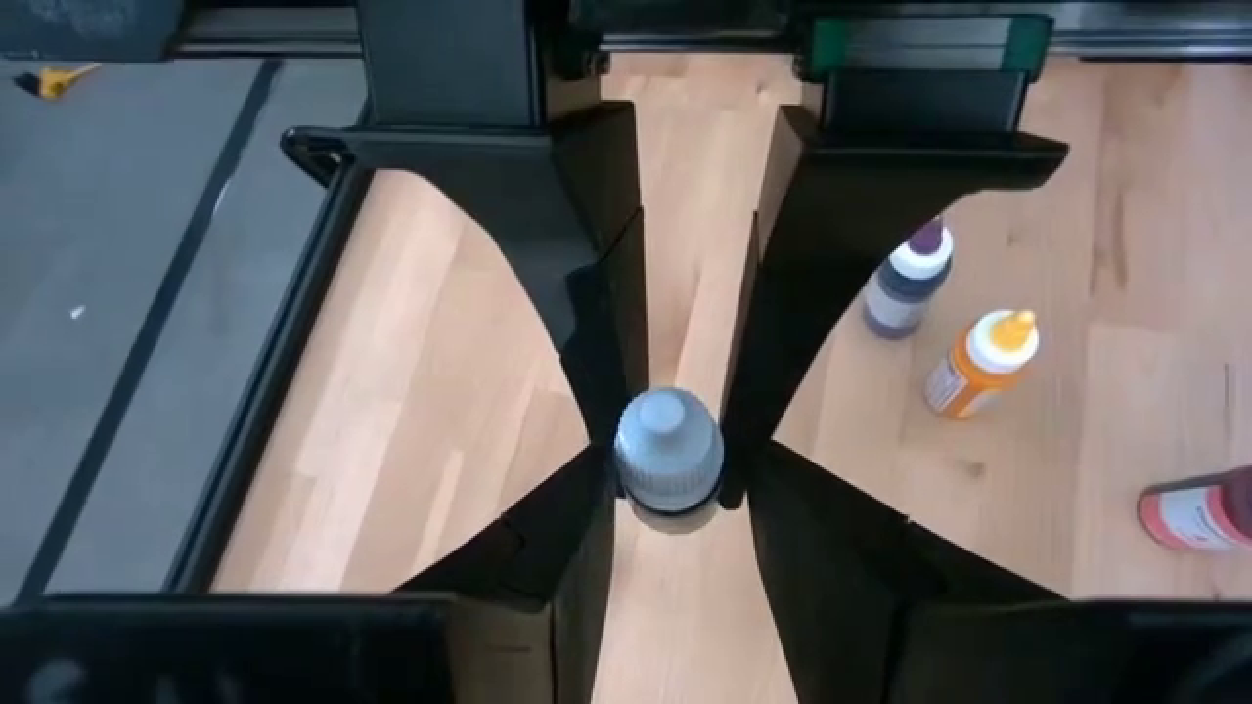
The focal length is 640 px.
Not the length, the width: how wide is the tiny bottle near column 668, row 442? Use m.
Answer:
0.018 m wide.
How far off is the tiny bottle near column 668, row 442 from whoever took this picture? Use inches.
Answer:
3.8 in.
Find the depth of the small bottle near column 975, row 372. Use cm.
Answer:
That's 30.1 cm.
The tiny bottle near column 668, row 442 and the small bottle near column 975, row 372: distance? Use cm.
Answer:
Roughly 25.9 cm.
